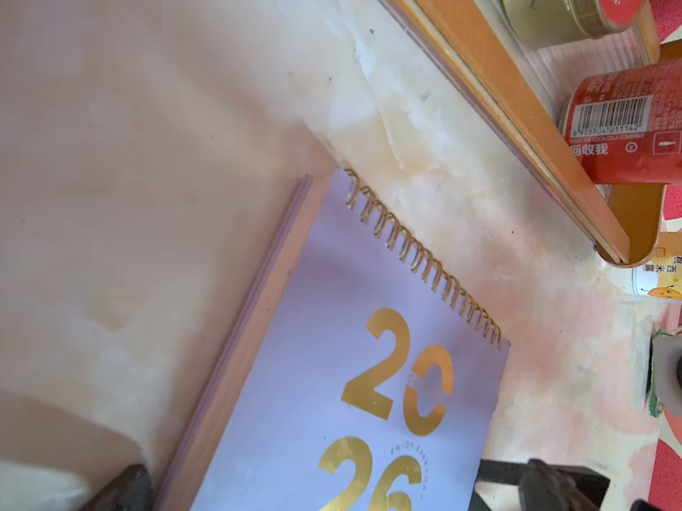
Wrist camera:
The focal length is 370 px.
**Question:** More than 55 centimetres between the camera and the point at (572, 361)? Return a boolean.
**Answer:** false

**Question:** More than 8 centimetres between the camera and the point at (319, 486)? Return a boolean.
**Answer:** true

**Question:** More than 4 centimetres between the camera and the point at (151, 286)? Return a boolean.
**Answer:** true

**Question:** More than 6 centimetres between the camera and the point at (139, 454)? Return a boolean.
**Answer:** true

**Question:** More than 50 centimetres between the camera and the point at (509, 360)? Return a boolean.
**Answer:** false

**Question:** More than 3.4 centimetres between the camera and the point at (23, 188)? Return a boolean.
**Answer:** true

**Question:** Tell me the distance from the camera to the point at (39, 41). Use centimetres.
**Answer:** ~7.5 centimetres

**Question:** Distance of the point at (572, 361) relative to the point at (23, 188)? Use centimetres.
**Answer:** ~37.6 centimetres

